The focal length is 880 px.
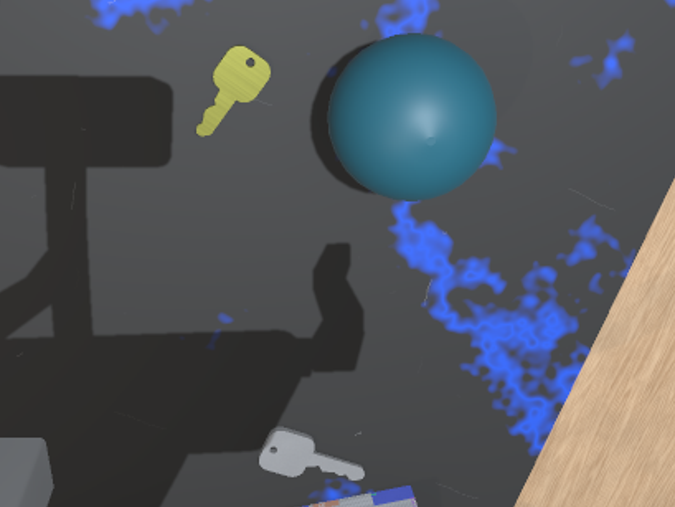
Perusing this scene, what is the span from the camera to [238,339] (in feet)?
1.367

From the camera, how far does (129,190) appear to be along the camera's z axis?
38.0 centimetres

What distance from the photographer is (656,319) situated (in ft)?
3.875

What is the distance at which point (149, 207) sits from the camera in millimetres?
385

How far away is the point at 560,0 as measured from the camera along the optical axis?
0.373 meters

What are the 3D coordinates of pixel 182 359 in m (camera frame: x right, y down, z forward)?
(-0.074, 0.050, 0.417)

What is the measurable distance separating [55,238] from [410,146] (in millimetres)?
168

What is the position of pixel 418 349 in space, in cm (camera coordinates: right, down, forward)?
(3.9, 4.6, 43.2)

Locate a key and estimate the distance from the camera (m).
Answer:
(235, 85), 0.365 m

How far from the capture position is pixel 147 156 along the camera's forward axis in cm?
37.5

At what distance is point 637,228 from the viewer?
0.422m

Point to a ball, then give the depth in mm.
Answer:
(411, 116), 317 mm

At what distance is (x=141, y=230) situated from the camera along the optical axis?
0.388 metres
